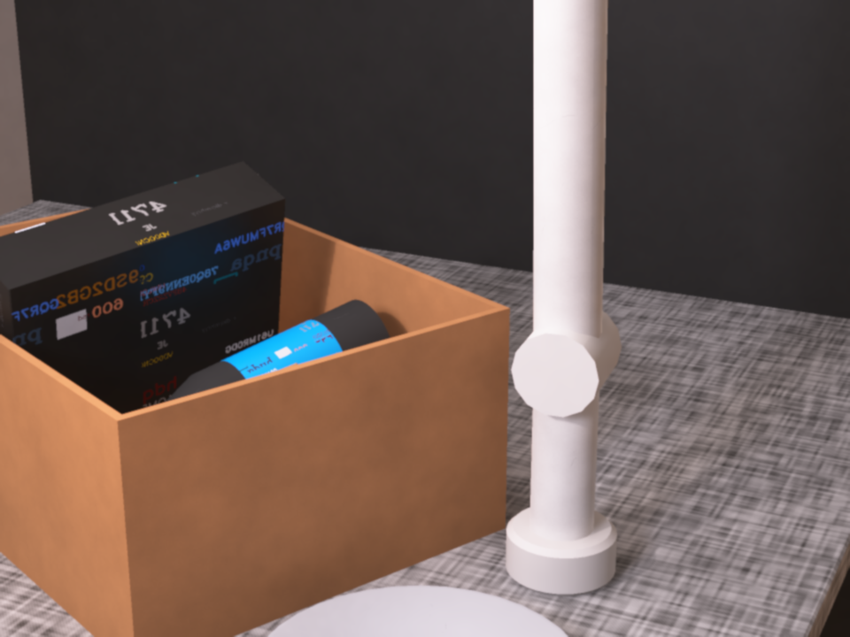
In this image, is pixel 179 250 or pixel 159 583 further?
pixel 179 250

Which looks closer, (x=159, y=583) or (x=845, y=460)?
(x=159, y=583)

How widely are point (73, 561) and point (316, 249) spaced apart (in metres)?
0.35

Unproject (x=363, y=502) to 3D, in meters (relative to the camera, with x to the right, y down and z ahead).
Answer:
(-0.041, 0.122, 1.021)

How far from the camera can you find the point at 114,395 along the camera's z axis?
1.11m

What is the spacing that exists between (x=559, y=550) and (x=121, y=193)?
39.70 inches

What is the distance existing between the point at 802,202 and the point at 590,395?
24.27 inches

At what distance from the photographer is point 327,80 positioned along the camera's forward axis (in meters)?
1.69

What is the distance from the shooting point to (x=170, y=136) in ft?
5.92

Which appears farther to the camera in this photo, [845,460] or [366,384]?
[845,460]

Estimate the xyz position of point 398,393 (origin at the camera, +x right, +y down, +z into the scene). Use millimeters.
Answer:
(-17, 49, 1014)

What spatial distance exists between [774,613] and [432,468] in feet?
0.80

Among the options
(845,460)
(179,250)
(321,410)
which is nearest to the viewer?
(321,410)

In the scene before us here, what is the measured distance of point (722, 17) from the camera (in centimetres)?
148.1

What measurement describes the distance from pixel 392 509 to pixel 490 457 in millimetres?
88

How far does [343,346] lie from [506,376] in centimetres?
11.8

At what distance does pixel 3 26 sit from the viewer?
11.671 feet

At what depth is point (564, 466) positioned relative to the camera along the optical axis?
1007mm

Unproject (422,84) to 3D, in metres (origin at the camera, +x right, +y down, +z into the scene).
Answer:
(-0.002, -0.249, 1.642)

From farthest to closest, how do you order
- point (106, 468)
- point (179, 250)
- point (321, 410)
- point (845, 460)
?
point (845, 460), point (179, 250), point (321, 410), point (106, 468)

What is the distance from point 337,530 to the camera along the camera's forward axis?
101.3cm

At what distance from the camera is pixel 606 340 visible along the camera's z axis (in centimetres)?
99.5

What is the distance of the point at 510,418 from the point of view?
4.257 feet
